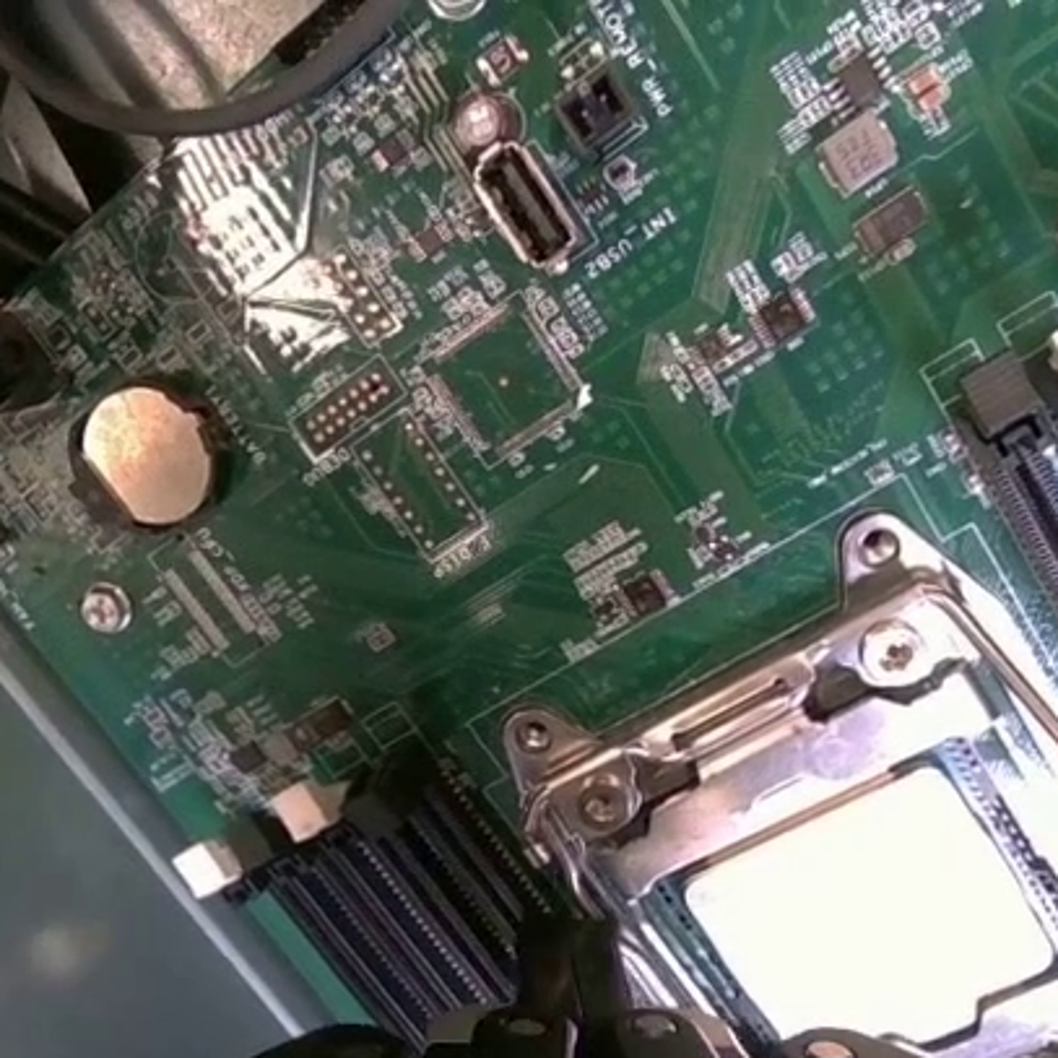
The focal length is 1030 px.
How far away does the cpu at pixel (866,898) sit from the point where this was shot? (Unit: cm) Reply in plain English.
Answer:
The cpu at pixel (866,898) sits about 14.7 cm away.
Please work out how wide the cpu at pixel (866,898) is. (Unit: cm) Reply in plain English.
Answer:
Close to 4.2 cm.
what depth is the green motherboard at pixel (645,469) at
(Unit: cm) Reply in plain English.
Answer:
13.9 cm or so.
